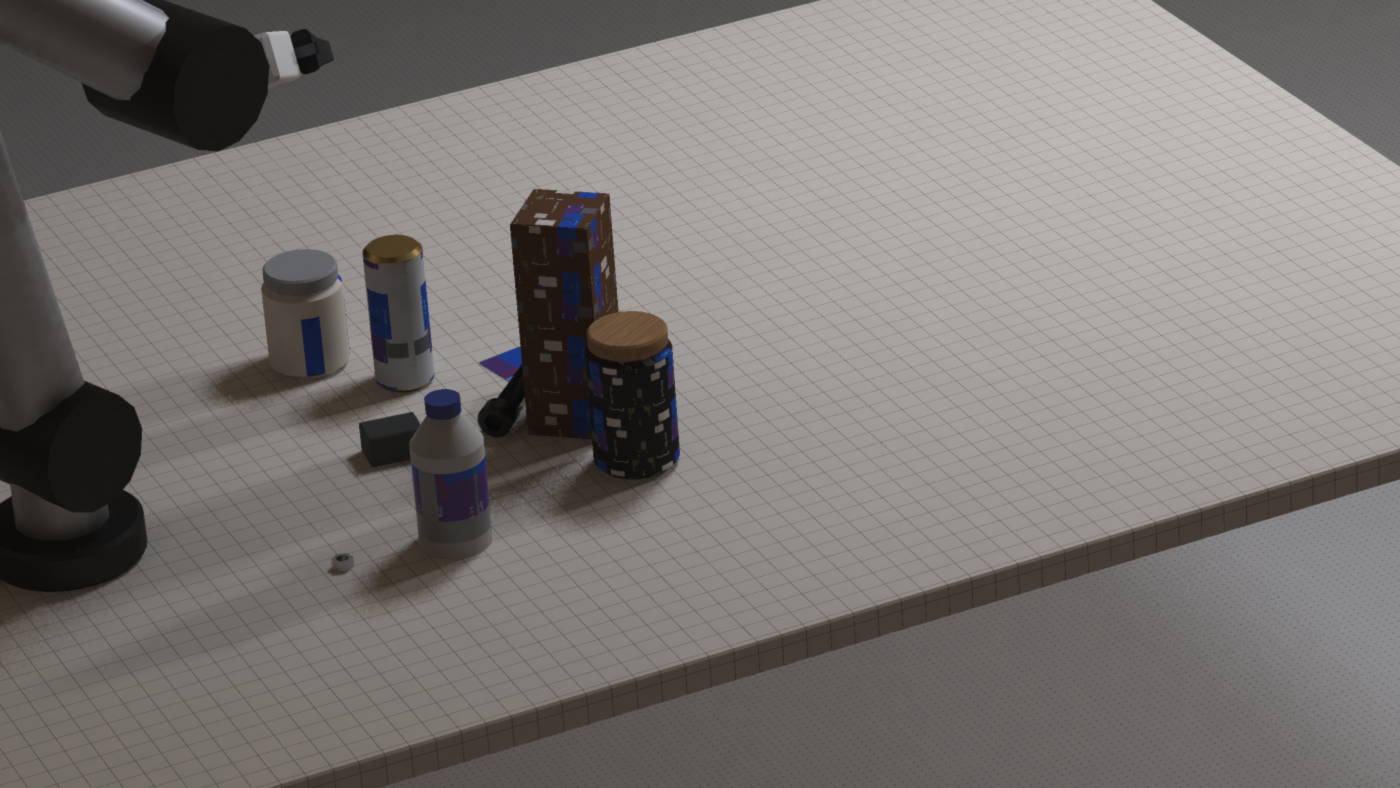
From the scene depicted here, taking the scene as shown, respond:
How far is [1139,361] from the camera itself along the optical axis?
4.509 meters

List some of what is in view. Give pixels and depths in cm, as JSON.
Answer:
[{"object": "block", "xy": [388, 438], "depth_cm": 441.5}, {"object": "can", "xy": [398, 313], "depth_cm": 450.2}]

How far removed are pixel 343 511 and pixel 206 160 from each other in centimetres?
74.3

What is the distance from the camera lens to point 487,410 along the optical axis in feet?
14.584

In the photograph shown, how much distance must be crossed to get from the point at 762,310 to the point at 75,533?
0.713 m

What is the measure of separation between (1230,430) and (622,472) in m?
0.523

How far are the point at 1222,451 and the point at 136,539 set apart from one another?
92.2cm

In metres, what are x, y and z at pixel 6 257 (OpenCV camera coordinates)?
(-0.559, -0.110, 4.122)

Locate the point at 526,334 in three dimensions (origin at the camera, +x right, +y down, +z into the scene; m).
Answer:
(-0.150, -0.051, 4.410)

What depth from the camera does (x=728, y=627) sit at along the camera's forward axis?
414.6 centimetres

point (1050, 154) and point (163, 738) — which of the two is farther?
point (1050, 154)

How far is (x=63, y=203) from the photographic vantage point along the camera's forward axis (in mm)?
4933

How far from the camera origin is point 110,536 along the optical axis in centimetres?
427.2

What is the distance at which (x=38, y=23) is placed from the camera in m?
4.016

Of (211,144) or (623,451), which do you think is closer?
(211,144)

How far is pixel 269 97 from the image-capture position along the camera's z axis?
282.29 inches

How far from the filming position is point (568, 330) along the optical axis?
439.7cm

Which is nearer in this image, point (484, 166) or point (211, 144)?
point (211, 144)
